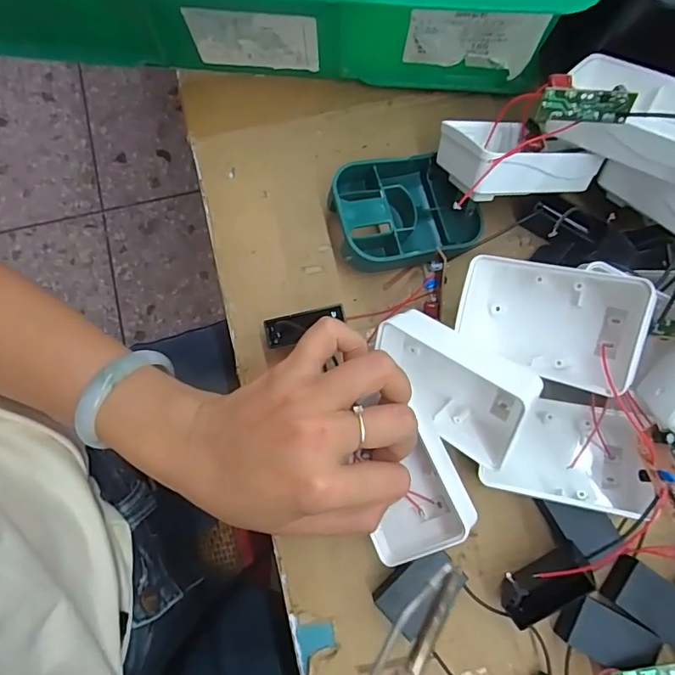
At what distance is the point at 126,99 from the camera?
3.857 ft

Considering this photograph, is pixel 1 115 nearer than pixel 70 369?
No

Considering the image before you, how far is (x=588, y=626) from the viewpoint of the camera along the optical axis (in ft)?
0.929

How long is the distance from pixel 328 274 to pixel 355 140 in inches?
3.87

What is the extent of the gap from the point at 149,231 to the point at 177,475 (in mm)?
987

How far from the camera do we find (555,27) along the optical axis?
0.959 ft

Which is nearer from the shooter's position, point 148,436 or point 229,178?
point 148,436

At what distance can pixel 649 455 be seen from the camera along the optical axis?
0.787ft

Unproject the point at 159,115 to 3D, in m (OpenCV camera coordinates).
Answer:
(-0.422, -0.526, 1.173)

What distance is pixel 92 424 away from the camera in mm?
265

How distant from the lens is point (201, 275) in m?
1.105

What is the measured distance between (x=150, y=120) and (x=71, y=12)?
987mm

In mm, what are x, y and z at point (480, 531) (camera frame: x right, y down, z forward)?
(87, 118, 303)

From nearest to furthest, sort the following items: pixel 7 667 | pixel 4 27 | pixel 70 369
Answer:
1. pixel 7 667
2. pixel 70 369
3. pixel 4 27

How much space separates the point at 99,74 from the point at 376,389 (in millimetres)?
1266

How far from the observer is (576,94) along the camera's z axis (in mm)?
248

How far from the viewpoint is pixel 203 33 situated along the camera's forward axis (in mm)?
311

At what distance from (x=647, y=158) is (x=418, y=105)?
15.4 centimetres

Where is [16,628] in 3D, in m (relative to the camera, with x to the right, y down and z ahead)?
(-0.144, 0.131, 0.223)

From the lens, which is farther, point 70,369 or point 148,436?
point 70,369

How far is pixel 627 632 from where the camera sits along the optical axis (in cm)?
28.3

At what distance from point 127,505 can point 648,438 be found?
1.101 feet

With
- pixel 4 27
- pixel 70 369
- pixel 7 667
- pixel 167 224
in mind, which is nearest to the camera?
pixel 7 667
